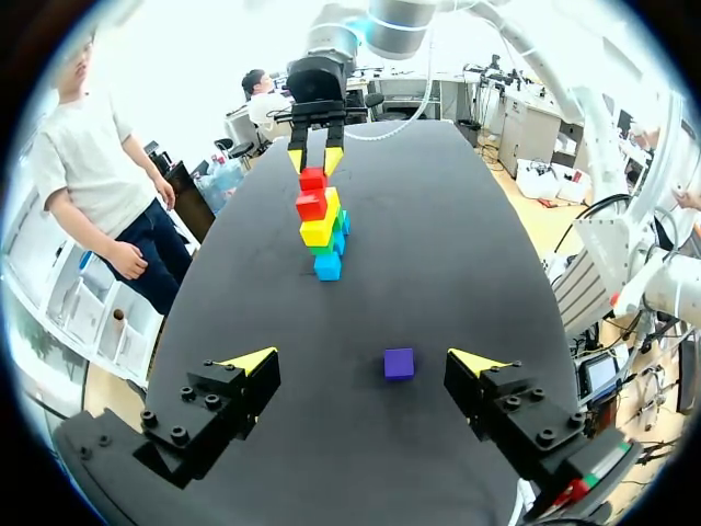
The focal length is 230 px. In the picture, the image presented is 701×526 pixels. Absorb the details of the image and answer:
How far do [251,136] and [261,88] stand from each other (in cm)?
107.1

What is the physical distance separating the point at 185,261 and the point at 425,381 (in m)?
1.01

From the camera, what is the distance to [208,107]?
1.73 m

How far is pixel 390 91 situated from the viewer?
2.19 metres

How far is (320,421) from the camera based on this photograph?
221 mm

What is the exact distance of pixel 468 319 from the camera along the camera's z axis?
0.27 meters

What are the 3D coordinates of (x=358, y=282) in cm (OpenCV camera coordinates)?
(-0.4, 2.0, 33.1)

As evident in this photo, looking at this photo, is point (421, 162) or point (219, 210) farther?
point (219, 210)

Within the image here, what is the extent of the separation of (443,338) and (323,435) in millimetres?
185

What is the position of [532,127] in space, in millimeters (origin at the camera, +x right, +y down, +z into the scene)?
(1415, -1158, 1233)

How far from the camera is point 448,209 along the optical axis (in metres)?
0.40

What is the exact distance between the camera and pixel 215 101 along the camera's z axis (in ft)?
5.86

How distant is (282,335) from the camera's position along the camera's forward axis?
0.963ft

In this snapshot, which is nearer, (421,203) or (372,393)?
(372,393)

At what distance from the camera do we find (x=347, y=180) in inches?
19.69

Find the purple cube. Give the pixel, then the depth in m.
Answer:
[400, 363], 0.227 m

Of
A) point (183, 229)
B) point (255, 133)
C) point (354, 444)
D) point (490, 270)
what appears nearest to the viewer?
point (354, 444)

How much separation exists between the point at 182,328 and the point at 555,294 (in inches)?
37.92
